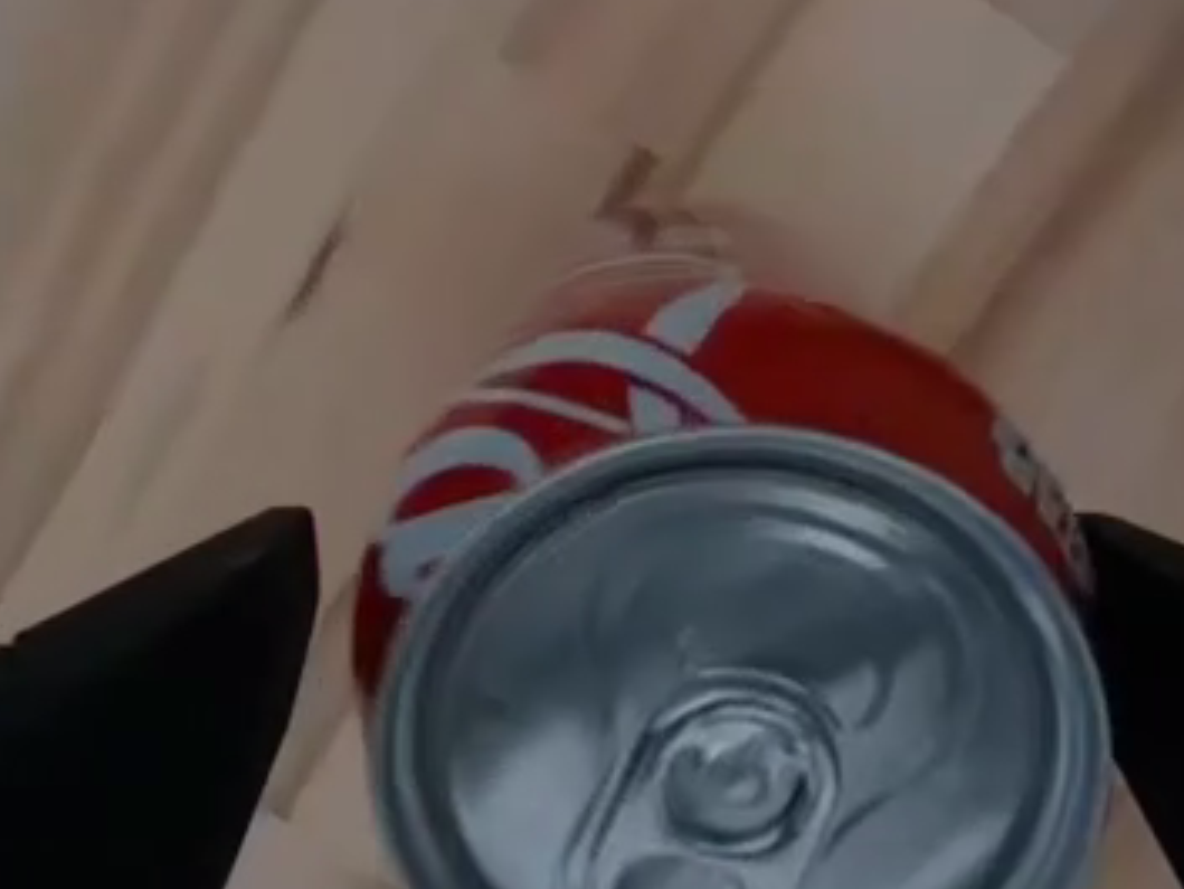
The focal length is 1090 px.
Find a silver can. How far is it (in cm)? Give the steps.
Pixel: (742, 759)
Endpoints: (380, 699), (1101, 699)
Apparent size = 1101 − 380 = 721 px
Physical size ≈ 5.5 cm
Depth = focal length × physical size ÷ apparent size = 1090 × 5.5 ÷ 721 = 8.3 cm
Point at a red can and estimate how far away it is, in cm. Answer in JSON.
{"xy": [662, 350], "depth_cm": 8.9}
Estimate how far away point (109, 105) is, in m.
0.187
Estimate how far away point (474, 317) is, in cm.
19.3
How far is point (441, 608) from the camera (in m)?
0.083
